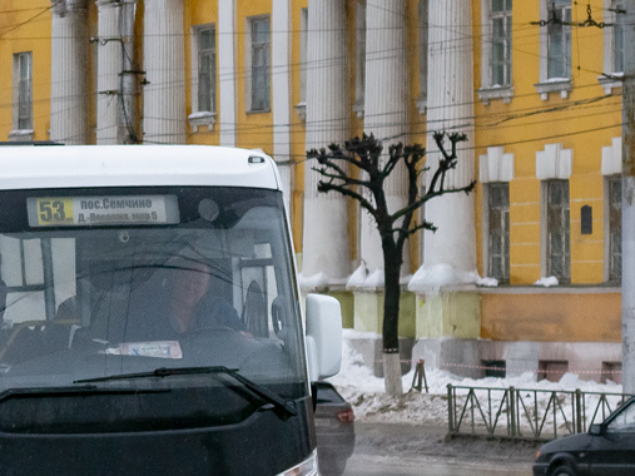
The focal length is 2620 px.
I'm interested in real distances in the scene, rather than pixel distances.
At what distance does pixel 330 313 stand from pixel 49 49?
4781 cm

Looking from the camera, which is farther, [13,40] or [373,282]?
[13,40]

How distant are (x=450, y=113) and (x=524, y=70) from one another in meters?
1.74

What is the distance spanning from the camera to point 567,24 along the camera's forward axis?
47.1 metres

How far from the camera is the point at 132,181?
13.1 m

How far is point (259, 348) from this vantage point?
12955mm

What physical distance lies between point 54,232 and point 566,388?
93.9 ft

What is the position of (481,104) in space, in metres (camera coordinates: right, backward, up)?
(3.06, -49.36, 2.50)

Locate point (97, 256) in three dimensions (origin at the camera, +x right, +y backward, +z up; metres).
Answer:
(-1.08, -12.85, -0.09)

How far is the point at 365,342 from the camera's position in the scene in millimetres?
50353

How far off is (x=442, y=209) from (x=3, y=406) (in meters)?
37.5

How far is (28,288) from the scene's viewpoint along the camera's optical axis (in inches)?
500

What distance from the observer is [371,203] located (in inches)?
1993

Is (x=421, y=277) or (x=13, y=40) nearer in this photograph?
(x=421, y=277)

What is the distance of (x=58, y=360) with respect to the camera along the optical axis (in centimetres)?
1258

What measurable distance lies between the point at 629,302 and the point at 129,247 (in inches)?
1051

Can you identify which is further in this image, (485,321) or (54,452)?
(485,321)

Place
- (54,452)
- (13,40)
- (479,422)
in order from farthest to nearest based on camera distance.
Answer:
(13,40), (479,422), (54,452)

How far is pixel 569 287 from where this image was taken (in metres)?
47.2

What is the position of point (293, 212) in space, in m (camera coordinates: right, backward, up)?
(-0.50, -55.32, 0.54)

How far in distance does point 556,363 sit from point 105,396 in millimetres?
35324

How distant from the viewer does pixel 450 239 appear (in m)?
49.5

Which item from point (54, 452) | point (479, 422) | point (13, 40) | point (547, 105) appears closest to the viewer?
point (54, 452)
